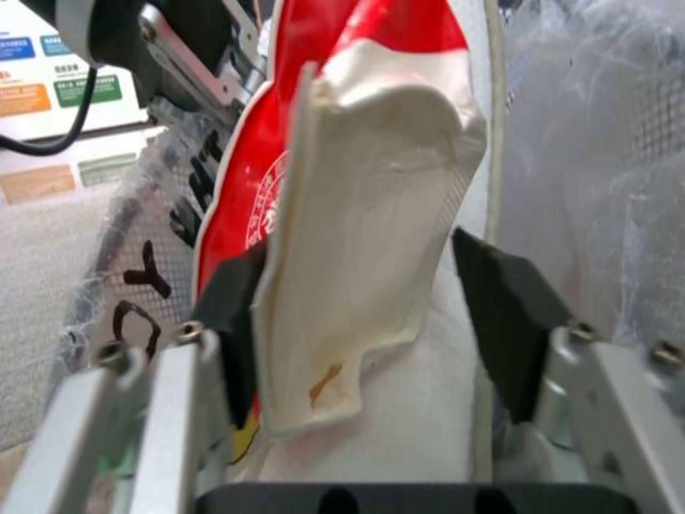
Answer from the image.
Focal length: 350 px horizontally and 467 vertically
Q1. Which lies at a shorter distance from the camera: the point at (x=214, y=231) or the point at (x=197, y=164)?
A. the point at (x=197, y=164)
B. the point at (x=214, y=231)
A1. B. the point at (x=214, y=231)

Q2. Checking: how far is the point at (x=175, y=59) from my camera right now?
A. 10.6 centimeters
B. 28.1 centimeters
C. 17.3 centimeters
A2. C. 17.3 centimeters

